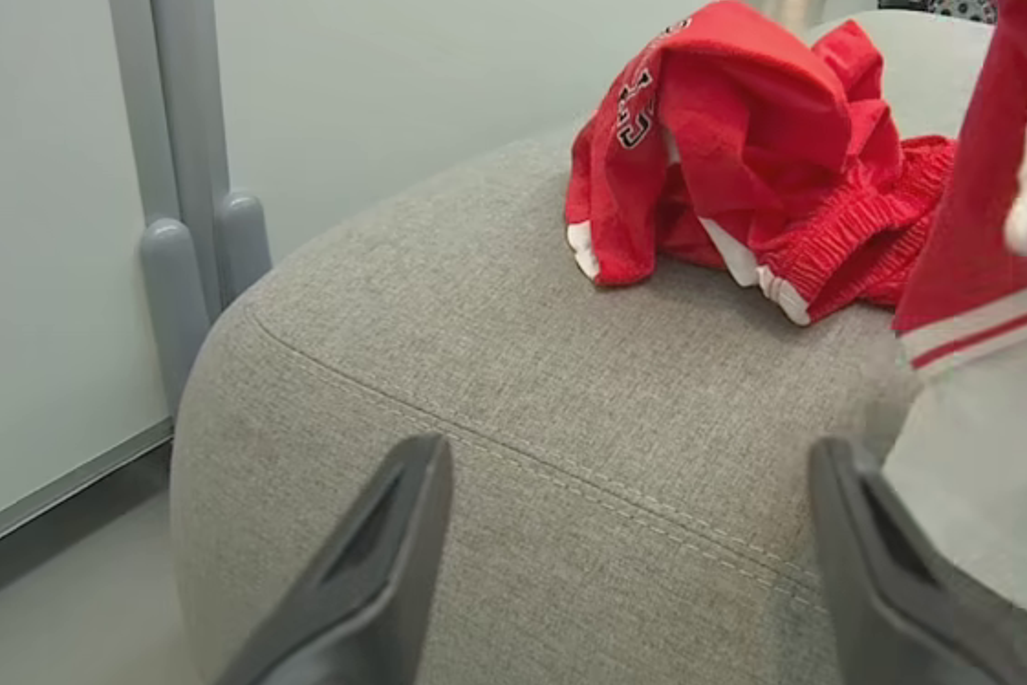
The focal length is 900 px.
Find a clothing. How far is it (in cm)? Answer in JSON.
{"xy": [777, 187], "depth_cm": 33.3}
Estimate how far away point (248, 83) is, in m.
0.634
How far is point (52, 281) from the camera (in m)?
0.555
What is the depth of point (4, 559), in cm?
64.0
